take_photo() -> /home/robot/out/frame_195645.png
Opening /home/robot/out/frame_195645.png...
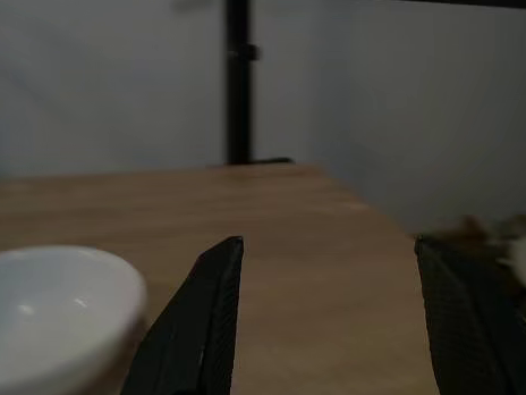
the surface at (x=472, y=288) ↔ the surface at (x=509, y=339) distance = 0.4 in.
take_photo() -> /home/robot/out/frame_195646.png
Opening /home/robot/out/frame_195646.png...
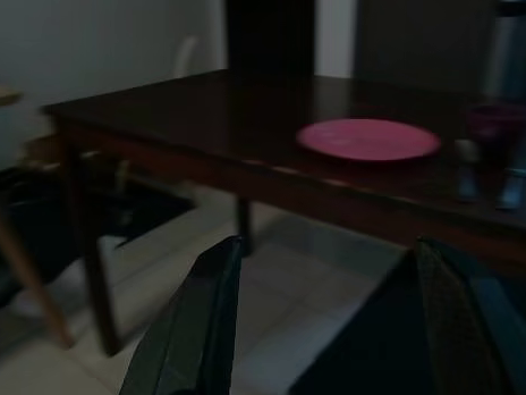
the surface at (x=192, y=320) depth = 3.0 in.
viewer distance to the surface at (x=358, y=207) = 21.6 in.
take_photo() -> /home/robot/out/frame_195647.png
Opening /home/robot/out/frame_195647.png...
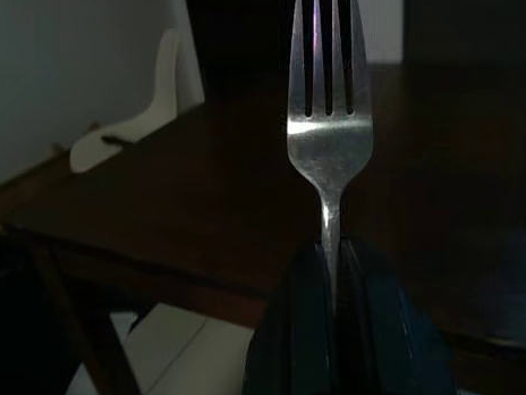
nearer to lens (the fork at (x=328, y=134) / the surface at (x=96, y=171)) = The fork at (x=328, y=134).
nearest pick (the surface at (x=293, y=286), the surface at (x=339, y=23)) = The surface at (x=293, y=286).
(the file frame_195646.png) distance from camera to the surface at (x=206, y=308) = 3.1 in.
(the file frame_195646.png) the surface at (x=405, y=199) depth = 19.9 in.
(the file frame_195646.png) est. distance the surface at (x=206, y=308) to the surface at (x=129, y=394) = 0.7 in.
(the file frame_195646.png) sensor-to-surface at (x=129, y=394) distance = 2.7 in.
